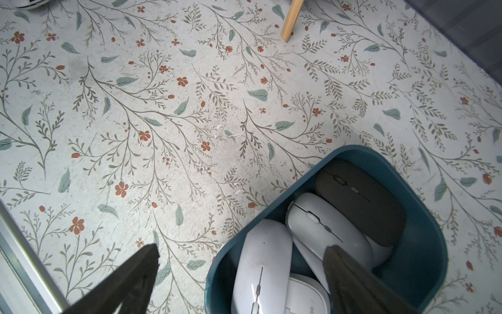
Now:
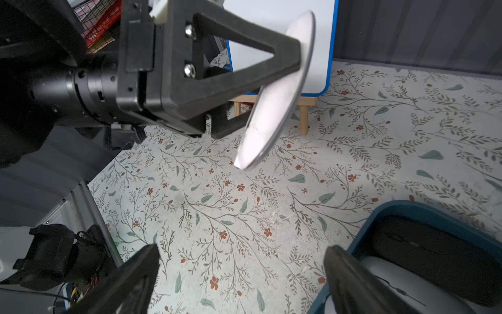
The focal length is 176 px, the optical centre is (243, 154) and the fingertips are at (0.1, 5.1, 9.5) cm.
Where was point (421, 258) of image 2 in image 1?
[354, 203]
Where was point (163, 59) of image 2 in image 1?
out of view
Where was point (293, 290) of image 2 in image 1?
[220, 210]
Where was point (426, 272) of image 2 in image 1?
[353, 215]
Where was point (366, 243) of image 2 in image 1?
[310, 180]
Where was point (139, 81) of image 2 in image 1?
out of view
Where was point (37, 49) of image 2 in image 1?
out of view
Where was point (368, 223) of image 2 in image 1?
[323, 163]
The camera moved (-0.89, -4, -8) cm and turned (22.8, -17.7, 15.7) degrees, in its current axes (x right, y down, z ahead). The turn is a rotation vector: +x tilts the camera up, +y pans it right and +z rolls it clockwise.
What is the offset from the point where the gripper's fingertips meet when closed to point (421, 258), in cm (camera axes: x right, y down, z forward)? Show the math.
Match in image 1: (354, 203)
Lens distortion: small
Without the rotation = (354, 203) rotated by (-22.8, 17.7, -15.7) degrees = (526, 264)
Disparity in x = 526 - 421 = 105 px
Pixels from centre = 526 - 243 = 283 px
Depth = (focal length · move right - pixels from centre · move ahead) / disparity = (176 · (-0.89) - 283 · (-8)) / 105 = (-156.64 - (-2264)) / 105 = 2107.36 / 105 = 20.1 cm
Right of the camera ≈ 20.4 cm
Down from the camera ≈ 11.2 cm
Offset = (right, down, depth) - fingertips = (20.4, 11.2, 20.1) - (0.1, 5.1, 9.5) = (20.3, 6.1, 10.6) cm
Between the fingers? no
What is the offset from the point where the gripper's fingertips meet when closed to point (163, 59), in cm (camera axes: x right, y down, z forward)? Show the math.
Match in image 1: out of view, so can't triangulate
Depth ≈ 9.5 cm
Right of the camera ≈ -4.3 cm
Down from the camera ≈ -4.8 cm
Offset = (right, down, depth) - fingertips = (-4.3, -4.8, 9.5) - (0.1, 5.1, 9.5) = (-4.4, -9.9, 0.0) cm
Between the fingers? no
